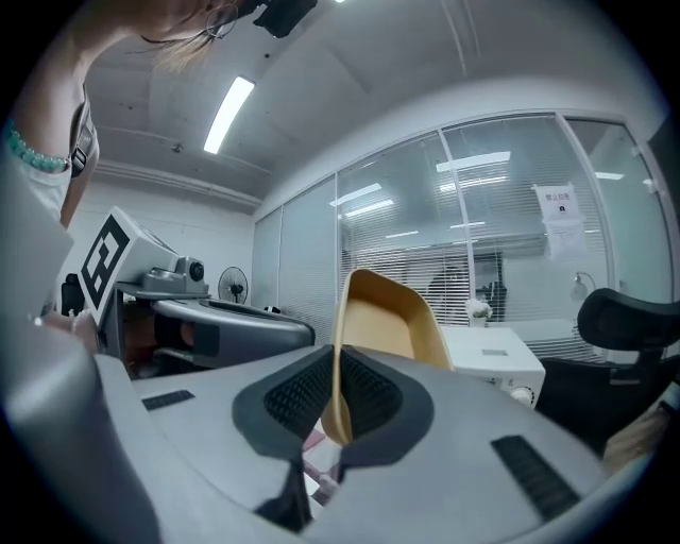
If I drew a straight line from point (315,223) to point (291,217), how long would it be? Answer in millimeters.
538 mm
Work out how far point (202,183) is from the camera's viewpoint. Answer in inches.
76.5 in
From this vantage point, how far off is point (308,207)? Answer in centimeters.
185.9 cm
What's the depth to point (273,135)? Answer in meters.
2.036 m
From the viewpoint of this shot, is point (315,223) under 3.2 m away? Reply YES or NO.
YES
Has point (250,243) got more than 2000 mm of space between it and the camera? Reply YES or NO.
YES
